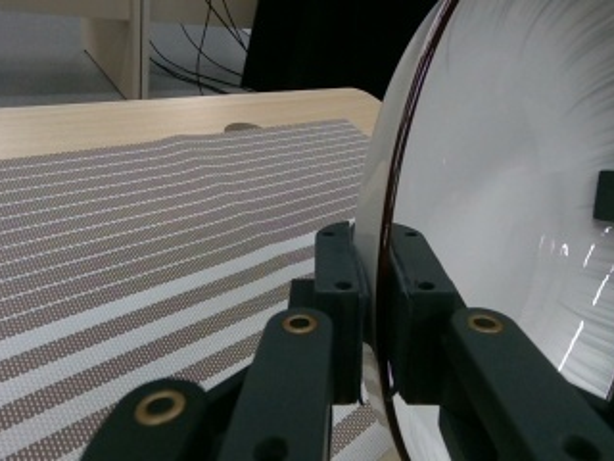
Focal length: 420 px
<question>Is the point at x=89, y=114 less than 0.9 metres away from where the picture was taken? Return a boolean.</question>
<answer>true</answer>
<question>distance the point at x=190, y=43 and the point at x=68, y=302
In m, please.</question>
<answer>roughly 2.124 metres</answer>
<question>Where along the depth axis is the point at x=263, y=262, counting from the camera, in m?</question>
<answer>roughly 0.293 metres</answer>
<question>In this picture, how far from the camera is the point at x=190, y=43, in m?</question>
<answer>roughly 2.075 metres</answer>
<question>So how far is the point at x=509, y=141 from the point at x=263, y=262, in m?</question>
<answer>roughly 0.182 metres</answer>
<question>So how far away from us is the point at x=68, y=302 in this picture, in m?</question>
<answer>roughly 0.234 metres</answer>
<question>How far does the point at x=509, y=141 lie from the point of view of this shot, in m?</question>
<answer>roughly 0.162 metres</answer>
<question>For the point at x=584, y=66 and the point at x=64, y=350, which is farther from the camera?</question>
<answer>the point at x=64, y=350</answer>
